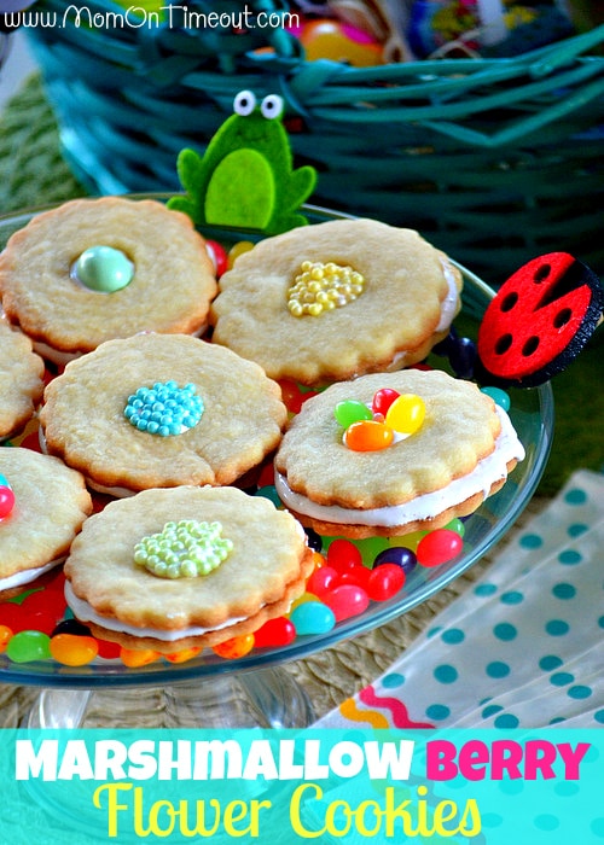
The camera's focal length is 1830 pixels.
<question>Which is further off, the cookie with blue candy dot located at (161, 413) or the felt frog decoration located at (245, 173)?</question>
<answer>the felt frog decoration</answer>
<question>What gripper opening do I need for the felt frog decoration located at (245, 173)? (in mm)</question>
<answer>50 millimeters</answer>
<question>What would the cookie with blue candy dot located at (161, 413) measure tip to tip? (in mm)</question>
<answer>75 millimeters</answer>
